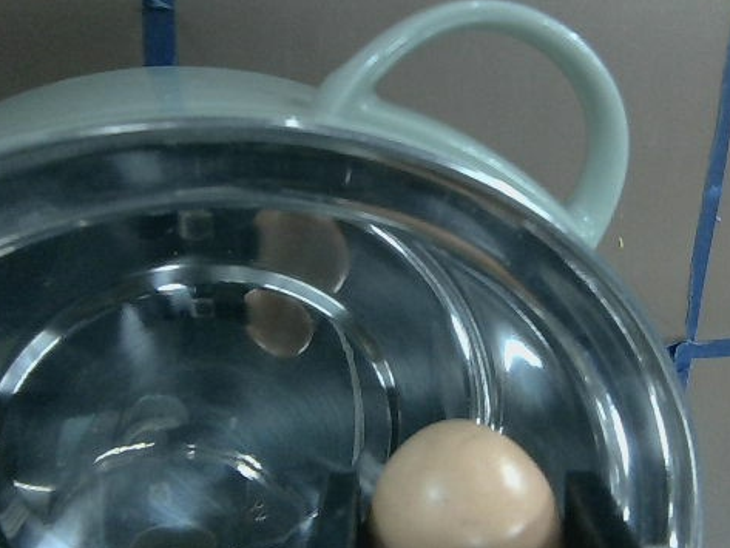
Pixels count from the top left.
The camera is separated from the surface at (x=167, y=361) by 22 cm.
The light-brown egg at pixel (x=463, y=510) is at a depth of 14 cm.
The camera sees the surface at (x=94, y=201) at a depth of 13 cm.
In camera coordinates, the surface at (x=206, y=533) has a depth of 23 cm.
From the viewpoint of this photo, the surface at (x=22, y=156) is 12 cm away.
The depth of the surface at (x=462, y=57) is 27 cm.
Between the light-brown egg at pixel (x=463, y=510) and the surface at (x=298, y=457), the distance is 12 cm.
